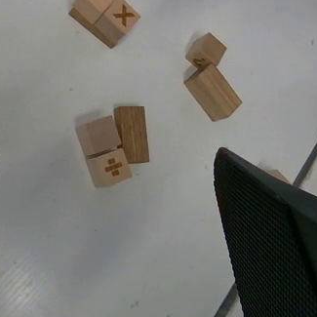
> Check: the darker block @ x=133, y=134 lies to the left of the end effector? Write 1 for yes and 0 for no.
0
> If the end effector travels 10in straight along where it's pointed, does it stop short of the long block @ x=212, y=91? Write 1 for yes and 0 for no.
0
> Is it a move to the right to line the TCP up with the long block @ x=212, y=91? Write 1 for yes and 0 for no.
1
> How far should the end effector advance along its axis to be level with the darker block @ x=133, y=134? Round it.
15cm
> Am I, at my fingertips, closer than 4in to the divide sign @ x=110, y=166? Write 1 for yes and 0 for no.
0
